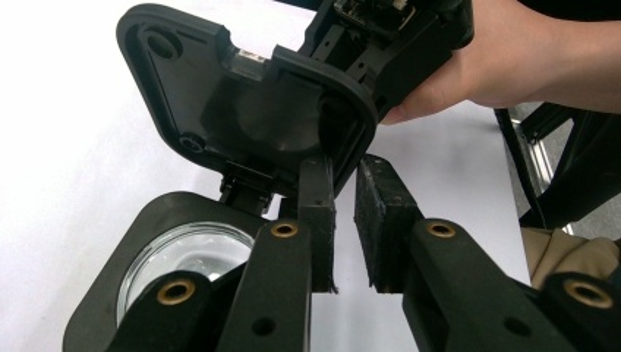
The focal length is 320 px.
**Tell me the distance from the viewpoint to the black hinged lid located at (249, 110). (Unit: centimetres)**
9.1

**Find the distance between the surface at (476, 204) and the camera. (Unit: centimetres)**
26.4

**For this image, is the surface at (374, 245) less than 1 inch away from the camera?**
no

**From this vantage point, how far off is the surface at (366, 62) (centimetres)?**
14.2

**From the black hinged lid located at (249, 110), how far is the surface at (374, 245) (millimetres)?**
51

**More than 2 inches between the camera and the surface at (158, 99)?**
yes

